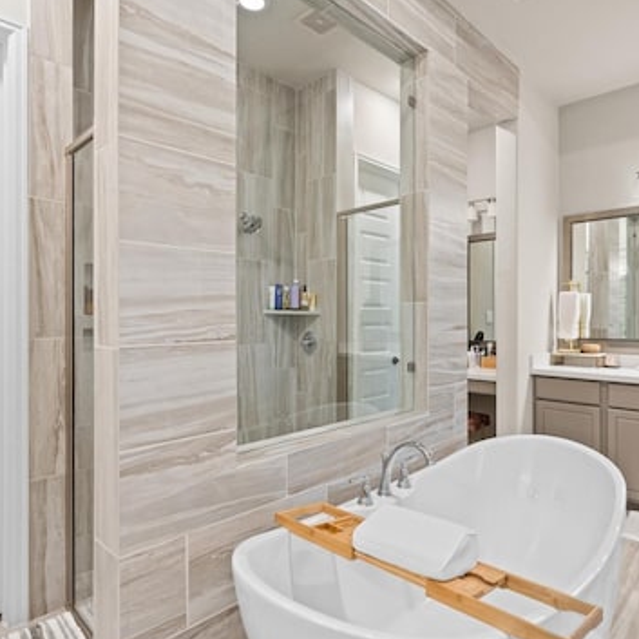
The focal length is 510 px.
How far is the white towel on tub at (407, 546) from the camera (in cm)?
126.3
